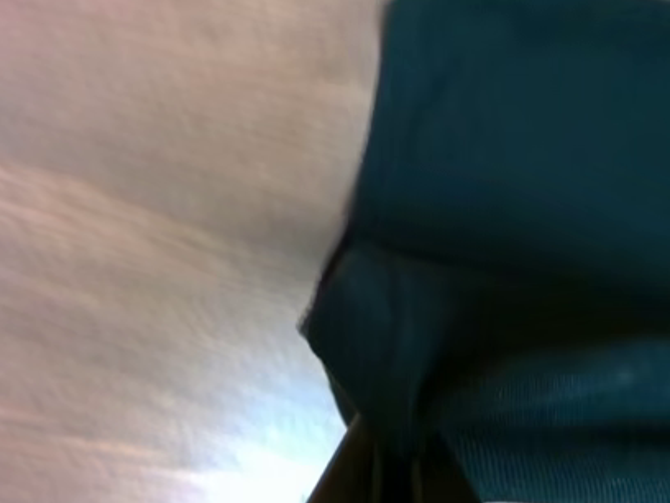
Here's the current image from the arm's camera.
In this image, the depth of pixel [606, 216] is roughly 13 inches.
Pixel [532, 285] appears at a camera distance of 14 inches.
As far as I can tell, pixel [278, 55] is 13 inches from the camera.
The range from the camera to pixel [542, 283] is 13 inches.
